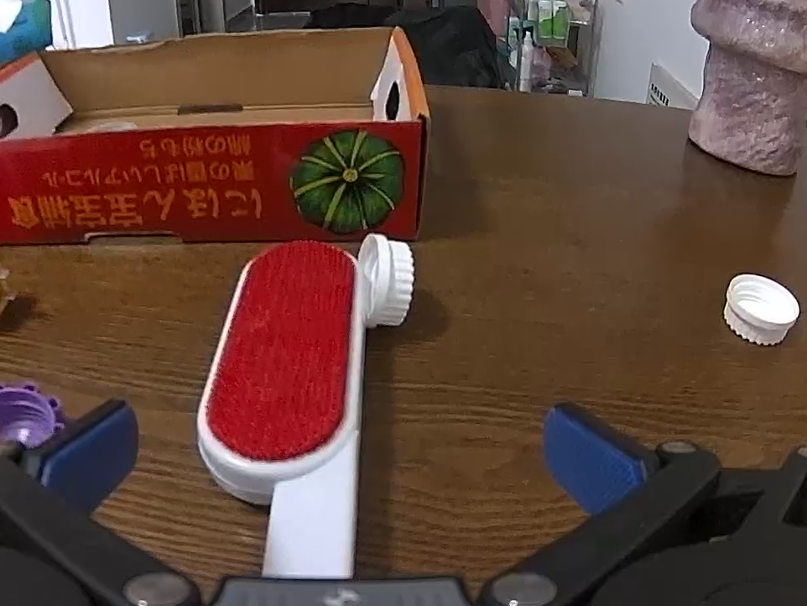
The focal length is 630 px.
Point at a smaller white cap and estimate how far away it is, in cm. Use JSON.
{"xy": [387, 280], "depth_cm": 25.3}
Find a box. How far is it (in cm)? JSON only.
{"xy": [174, 192], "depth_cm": 32.0}
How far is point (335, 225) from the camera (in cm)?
33.1
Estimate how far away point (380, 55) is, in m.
0.497
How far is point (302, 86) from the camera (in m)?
0.513
